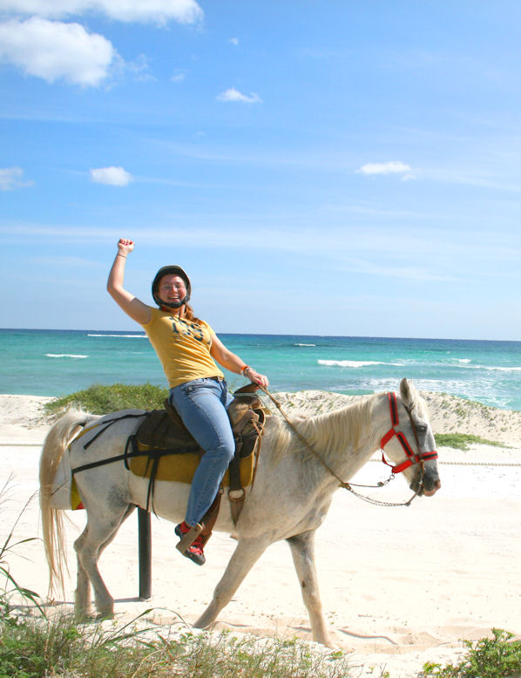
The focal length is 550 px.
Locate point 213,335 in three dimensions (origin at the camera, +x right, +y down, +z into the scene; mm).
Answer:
(-365, -30, 4199)

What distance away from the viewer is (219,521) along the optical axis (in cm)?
363

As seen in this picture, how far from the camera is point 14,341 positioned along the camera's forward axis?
67.6 metres

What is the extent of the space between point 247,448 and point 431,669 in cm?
161

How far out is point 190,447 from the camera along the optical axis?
367 cm

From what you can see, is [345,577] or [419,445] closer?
[419,445]

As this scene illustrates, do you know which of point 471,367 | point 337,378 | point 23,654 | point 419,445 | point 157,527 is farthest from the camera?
point 471,367

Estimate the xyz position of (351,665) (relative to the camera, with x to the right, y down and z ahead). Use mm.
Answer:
(494, 1769, 2961)

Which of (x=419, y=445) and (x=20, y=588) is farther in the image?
(x=419, y=445)

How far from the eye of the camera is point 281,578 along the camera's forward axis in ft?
16.8

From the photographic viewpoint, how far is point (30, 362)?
1583 inches

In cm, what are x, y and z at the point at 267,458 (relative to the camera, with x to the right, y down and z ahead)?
(5, 81, 368)

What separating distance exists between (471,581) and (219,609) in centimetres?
270

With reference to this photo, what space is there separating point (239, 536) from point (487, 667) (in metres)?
1.59

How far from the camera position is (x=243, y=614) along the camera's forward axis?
430 cm

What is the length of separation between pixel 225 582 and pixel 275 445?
3.04ft

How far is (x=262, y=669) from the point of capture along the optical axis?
254 centimetres

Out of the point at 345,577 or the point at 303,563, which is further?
the point at 345,577

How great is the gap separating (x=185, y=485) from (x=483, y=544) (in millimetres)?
3986

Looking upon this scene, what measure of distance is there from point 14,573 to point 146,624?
1986 millimetres

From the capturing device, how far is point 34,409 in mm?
14922

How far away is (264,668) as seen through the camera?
2588mm

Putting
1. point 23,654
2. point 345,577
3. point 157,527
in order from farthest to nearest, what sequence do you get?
point 157,527
point 345,577
point 23,654
